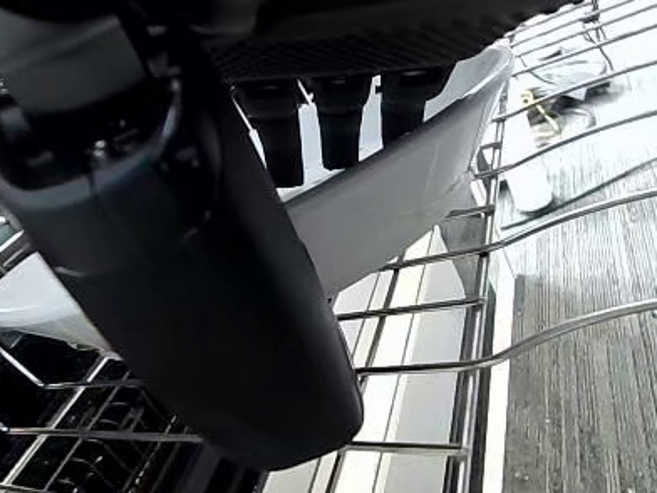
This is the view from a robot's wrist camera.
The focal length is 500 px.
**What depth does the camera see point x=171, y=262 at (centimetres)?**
6.2 cm

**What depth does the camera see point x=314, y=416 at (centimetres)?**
9.0 cm

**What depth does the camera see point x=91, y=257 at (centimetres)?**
5.9 cm

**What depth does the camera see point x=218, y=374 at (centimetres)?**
7.7 cm

